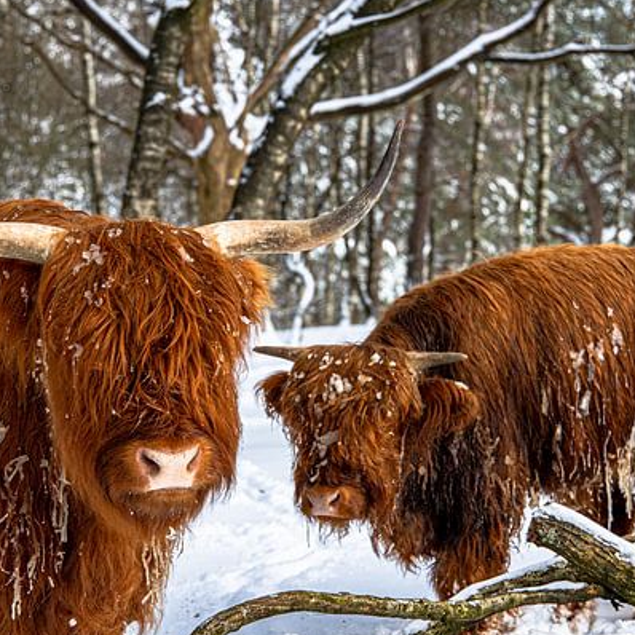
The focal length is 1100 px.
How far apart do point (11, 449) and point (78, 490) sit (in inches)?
11.0

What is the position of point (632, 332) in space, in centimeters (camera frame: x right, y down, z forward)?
(134, 7, 475)

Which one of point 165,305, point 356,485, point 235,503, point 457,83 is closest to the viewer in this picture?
point 165,305

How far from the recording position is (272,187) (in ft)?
36.1

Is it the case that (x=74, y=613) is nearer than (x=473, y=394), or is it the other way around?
(x=74, y=613)

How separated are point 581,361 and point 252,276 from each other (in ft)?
6.45

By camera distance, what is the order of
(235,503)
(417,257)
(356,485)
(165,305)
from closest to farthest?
(165,305) → (356,485) → (235,503) → (417,257)

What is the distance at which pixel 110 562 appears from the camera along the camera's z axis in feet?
10.2

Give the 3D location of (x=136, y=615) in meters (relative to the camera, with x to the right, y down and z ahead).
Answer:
(-0.58, 0.95, 3.46)

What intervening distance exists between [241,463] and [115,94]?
2058 cm

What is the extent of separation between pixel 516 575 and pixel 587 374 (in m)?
1.87

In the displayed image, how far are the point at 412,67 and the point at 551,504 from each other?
22.6 m

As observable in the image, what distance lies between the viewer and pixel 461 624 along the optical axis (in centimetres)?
281

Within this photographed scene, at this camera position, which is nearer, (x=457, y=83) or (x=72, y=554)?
(x=72, y=554)

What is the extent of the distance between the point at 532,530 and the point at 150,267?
1.20 meters

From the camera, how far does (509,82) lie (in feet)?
84.2

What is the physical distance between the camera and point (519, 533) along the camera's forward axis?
177 inches

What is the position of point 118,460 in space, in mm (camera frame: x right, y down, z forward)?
(-477, 343, 2612)

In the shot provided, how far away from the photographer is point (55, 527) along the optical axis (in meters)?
3.03

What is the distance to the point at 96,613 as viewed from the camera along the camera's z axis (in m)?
3.20

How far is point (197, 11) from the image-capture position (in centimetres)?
1039

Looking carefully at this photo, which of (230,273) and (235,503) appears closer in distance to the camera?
(230,273)

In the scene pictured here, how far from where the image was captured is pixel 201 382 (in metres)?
2.75
